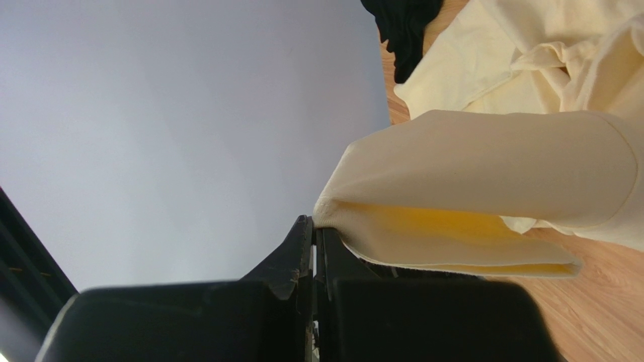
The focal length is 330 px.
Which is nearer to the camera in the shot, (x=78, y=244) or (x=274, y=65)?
(x=274, y=65)

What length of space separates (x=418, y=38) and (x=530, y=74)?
0.765 ft

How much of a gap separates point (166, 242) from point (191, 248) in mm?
68

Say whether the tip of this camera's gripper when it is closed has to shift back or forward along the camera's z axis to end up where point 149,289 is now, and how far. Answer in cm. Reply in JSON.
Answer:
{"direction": "back", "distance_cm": 11.5}

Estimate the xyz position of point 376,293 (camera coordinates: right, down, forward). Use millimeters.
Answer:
(6, 12, 33)

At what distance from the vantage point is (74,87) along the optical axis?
0.720 m

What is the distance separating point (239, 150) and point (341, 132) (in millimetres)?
274

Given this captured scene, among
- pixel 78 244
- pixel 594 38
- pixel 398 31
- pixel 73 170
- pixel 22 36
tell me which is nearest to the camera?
pixel 594 38

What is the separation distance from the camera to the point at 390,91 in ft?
2.461

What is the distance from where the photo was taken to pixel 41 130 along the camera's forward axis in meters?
0.742

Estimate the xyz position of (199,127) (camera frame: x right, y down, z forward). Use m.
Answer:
(-0.292, -0.131, 0.803)

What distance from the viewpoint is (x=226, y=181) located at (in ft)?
2.853

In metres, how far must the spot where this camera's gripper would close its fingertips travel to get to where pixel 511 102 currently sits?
0.347

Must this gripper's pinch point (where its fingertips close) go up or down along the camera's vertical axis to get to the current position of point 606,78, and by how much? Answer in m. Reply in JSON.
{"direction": "up", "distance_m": 0.093}

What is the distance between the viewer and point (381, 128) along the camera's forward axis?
0.891 meters

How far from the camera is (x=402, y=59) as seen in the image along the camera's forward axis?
22.90 inches

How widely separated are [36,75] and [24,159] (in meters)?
0.205

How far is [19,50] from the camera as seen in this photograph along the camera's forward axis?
2.217 ft

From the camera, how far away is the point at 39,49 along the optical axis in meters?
0.681

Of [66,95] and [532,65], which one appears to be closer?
[532,65]

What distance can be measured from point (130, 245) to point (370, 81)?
785 mm

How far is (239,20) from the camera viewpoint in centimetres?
73.2

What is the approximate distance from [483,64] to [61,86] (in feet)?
2.763

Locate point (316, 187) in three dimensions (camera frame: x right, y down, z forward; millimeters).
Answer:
(-3, 21, 927)

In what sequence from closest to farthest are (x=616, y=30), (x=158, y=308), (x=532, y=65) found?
(x=158, y=308)
(x=616, y=30)
(x=532, y=65)

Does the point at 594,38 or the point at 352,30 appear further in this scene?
the point at 352,30

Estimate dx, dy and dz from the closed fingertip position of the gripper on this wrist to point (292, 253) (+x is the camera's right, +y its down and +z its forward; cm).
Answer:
(-0.7, 0.4, -5.5)
